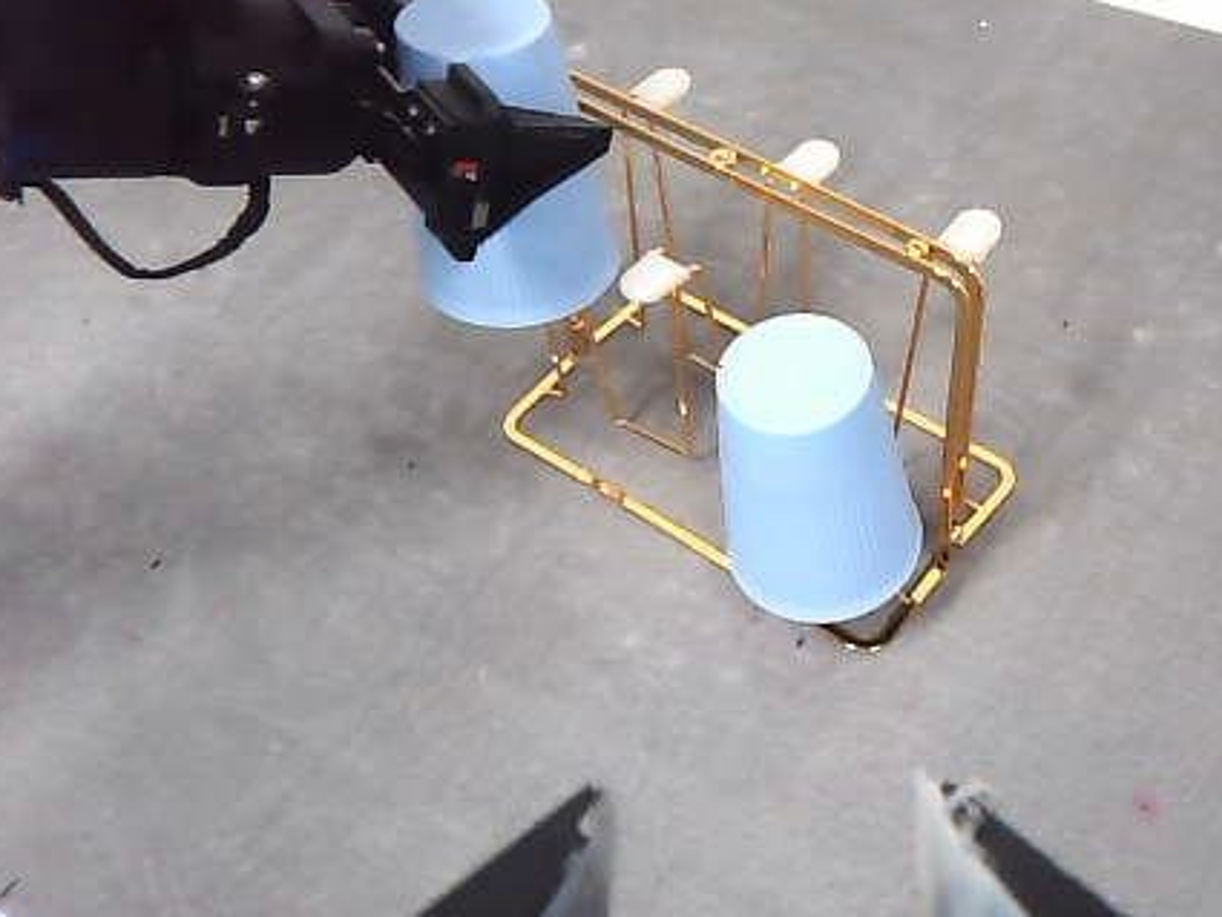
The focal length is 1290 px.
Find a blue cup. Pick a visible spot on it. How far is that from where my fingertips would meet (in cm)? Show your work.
Where the fingertips would meet: at (786, 817), depth ≈ 13.4 cm
Blue cup: at (826, 530), depth ≈ 46.4 cm
Ahead = object depth - fingertip depth = 46.4 - 13.4 = 33.0 cm
Right of the fingertips ≈ 1.4 cm
Down from the fingertips ≈ -3.9 cm
Total distance = √(ahead² + right² + down²) = √(33.0² + 1.4² + (-3.9)²) = 33.3 cm
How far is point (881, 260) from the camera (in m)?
0.69
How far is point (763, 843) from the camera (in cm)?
51.0
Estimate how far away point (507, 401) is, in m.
0.64
